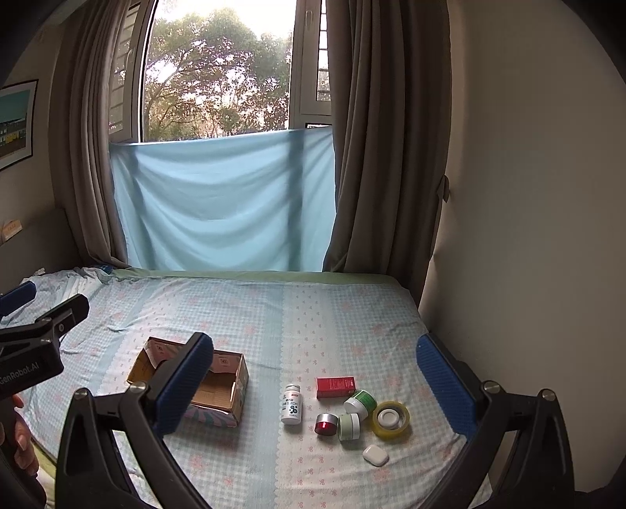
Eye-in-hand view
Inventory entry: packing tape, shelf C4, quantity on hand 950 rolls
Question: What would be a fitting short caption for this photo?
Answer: Gripper arms over a bed with small items

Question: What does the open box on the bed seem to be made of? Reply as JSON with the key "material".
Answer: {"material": "cardboard"}

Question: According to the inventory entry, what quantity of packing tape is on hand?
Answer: 950 rolls

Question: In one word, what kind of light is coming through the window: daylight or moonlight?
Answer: Daylight

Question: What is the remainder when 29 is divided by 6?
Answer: The remainder is 5.

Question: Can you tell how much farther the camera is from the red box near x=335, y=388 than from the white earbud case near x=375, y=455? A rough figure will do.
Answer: ~155 millimeters.

